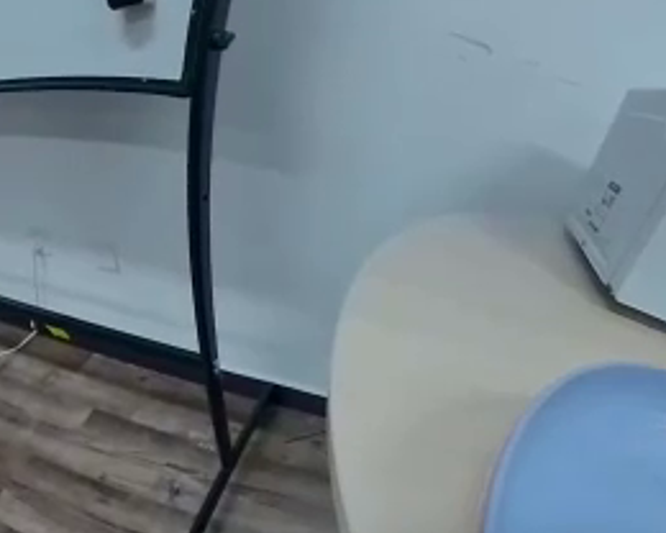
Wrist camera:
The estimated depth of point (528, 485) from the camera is 113mm.
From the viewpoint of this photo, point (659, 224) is 297mm away.
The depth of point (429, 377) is 226mm.
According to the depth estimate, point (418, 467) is 165mm from the camera.
